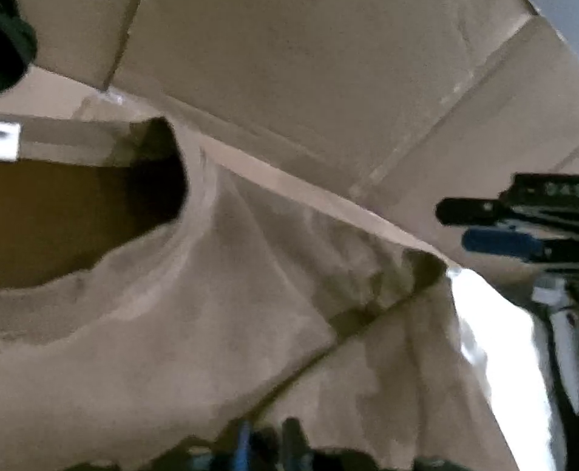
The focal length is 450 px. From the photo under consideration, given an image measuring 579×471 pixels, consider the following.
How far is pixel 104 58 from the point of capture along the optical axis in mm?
283

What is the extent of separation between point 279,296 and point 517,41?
24.0cm

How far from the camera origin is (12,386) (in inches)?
5.00

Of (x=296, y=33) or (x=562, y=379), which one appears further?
(x=562, y=379)

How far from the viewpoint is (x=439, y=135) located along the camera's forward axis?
329mm

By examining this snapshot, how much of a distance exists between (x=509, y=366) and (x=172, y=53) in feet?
1.131

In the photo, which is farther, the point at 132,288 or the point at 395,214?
the point at 395,214

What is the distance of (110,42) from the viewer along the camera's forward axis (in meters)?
0.276

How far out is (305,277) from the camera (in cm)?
24.1

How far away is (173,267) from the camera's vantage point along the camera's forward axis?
19.1 centimetres

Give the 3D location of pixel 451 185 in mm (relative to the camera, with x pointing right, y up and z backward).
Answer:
(136, 46, -363)

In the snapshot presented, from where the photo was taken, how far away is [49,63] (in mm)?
280

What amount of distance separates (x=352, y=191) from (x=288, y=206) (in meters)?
0.127

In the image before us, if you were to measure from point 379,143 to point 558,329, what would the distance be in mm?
271

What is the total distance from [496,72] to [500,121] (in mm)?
43

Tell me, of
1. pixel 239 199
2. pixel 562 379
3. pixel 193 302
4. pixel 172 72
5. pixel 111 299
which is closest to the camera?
pixel 111 299

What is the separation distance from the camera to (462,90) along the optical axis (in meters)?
0.300

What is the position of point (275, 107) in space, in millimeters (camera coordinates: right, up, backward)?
(-9, 92, -316)

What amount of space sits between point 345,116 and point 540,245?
161 mm

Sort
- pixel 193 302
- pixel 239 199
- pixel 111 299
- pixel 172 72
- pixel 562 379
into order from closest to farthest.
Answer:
pixel 111 299, pixel 193 302, pixel 239 199, pixel 172 72, pixel 562 379

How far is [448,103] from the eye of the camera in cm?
30.9

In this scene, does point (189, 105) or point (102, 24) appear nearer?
point (102, 24)

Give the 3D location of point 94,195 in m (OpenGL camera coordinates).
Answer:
(-0.090, 0.021, -0.199)
